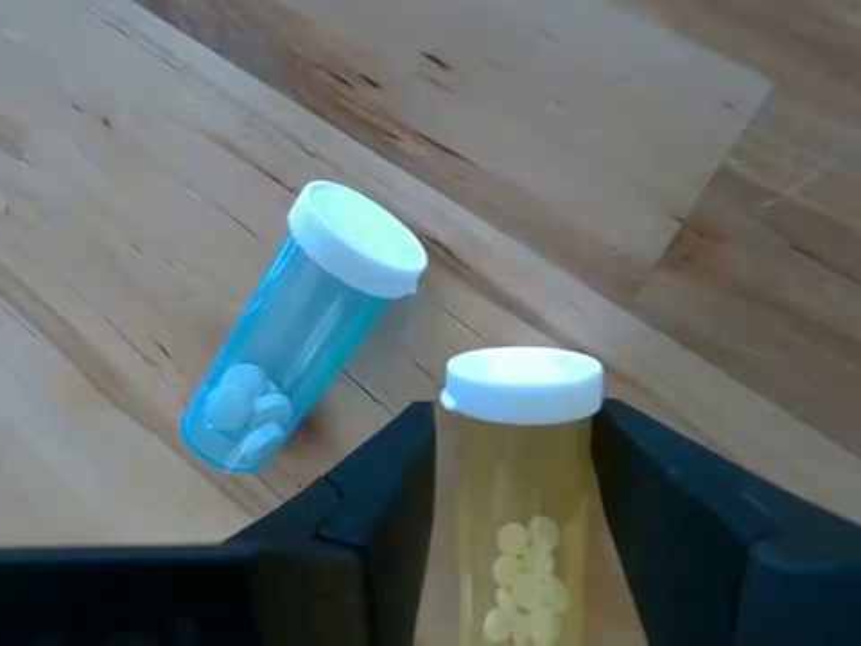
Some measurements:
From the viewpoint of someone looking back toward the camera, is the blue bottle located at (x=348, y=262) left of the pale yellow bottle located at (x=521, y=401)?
no
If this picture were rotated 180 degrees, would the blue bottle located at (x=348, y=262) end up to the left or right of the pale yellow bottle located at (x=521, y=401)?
right
